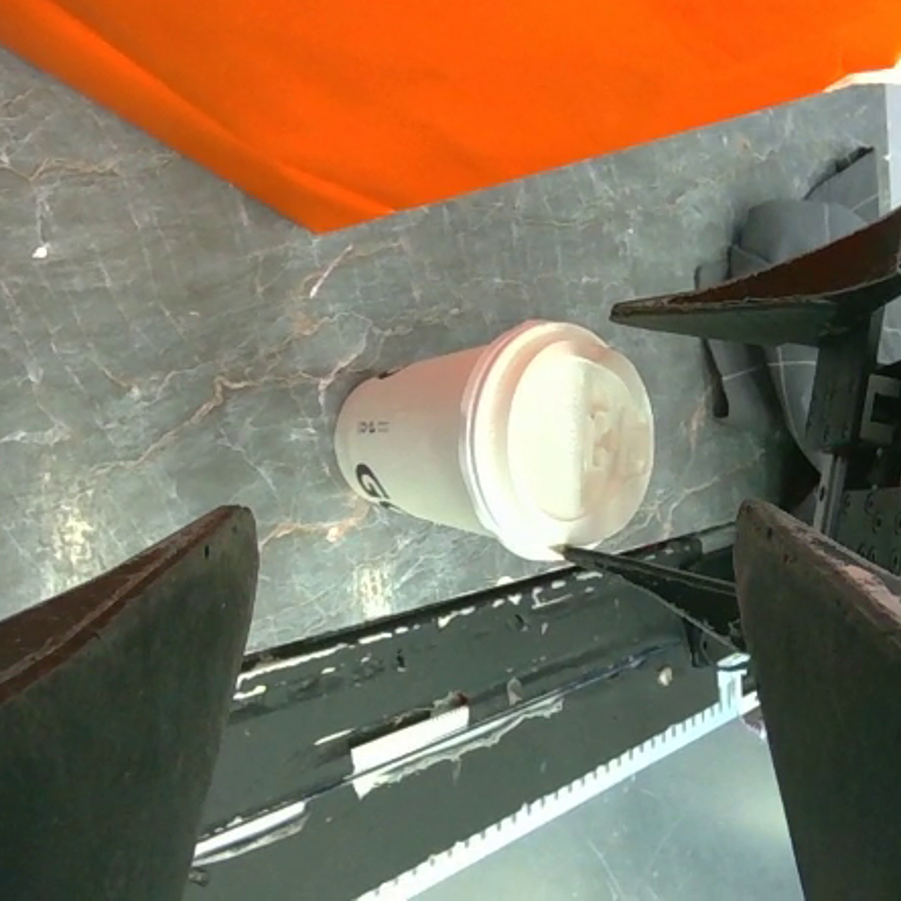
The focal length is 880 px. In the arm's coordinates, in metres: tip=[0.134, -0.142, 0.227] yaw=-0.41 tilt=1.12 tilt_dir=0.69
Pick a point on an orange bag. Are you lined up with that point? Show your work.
Orange bag: at (396, 67)
Spot straight below the gripper: (64, 491)
Error right in the image: about 0.039 m
Error up in the image: about 0.117 m
Image right, in the arm's axes = (cos(yaw), sin(yaw)) = (cos(-0.41), sin(-0.41)) = (0.917, -0.399)
Image up, in the arm's axes = (-sin(yaw), cos(yaw)) = (0.399, 0.917)
Move = error right * image right + error up * image up = 0.039 * (0.917, -0.399) + 0.117 * (0.399, 0.917) = (0.082, 0.092) m
Goal = tip + move = (0.134, -0.142) + (0.082, 0.092) = (0.216, -0.050) m
Distance to move = sqrt(0.082^2 + 0.092^2) = 0.123 m
Lined up (within 0.02 m)? 0.123 >= 0.02, so no
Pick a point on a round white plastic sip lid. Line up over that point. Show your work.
Round white plastic sip lid: at (557, 453)
Spot straight below the gripper: (64, 491)
Error right in the image: about 0.131 m
Error up in the image: about 0.012 m
Image right, in the arm's axes = (cos(yaw), sin(yaw)) = (cos(-0.41), sin(-0.41)) = (0.917, -0.399)
Image up, in the arm's axes = (-sin(yaw), cos(yaw)) = (0.399, 0.917)
Move = error right * image right + error up * image up = 0.131 * (0.917, -0.399) + 0.012 * (0.399, 0.917) = (0.125, -0.041) m
Goal = tip + move = (0.134, -0.142) + (0.125, -0.041) = (0.259, -0.183) m
Distance to move = sqrt(0.125^2 + (-0.041)^2) = 0.132 m
Lined up to begin with (within 0.02 m)? 0.132 >= 0.02, so no
